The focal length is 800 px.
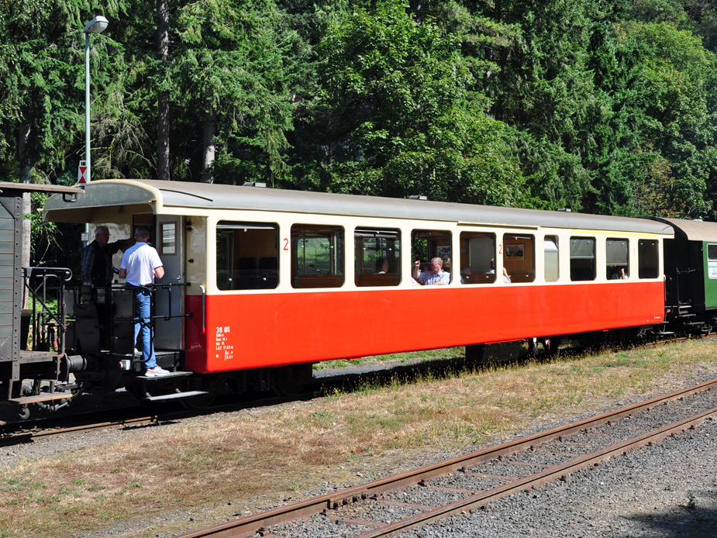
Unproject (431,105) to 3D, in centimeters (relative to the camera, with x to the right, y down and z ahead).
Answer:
(199, -447, 2198)

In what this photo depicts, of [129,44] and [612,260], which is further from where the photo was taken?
[129,44]

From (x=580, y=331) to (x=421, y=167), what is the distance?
8.00m

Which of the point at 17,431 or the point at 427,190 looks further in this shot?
the point at 427,190

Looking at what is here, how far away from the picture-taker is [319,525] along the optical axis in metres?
5.78

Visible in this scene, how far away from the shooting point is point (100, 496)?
6473mm

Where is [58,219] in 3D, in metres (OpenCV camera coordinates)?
(-4.06, -0.67, 10.84)

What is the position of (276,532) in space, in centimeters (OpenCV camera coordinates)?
(-58, 185, 562)

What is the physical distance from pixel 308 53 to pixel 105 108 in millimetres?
8858

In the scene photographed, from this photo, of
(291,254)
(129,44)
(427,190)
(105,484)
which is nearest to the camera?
(105,484)

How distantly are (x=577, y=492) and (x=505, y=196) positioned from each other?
1626 cm

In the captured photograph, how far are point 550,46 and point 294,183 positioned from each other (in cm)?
1299

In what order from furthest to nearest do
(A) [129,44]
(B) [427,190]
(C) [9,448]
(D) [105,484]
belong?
1. (A) [129,44]
2. (B) [427,190]
3. (C) [9,448]
4. (D) [105,484]

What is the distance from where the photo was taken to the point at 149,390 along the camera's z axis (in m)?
9.87

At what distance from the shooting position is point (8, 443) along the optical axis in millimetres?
8434

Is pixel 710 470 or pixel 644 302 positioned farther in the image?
pixel 644 302

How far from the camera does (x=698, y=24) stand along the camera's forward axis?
64.4 m

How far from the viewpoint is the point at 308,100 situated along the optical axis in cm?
3016

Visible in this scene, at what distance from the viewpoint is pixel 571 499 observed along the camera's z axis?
6.52 m

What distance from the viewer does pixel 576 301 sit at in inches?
600

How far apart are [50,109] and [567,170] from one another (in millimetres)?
20321

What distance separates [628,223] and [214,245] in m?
10.4

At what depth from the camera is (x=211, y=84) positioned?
2544 centimetres
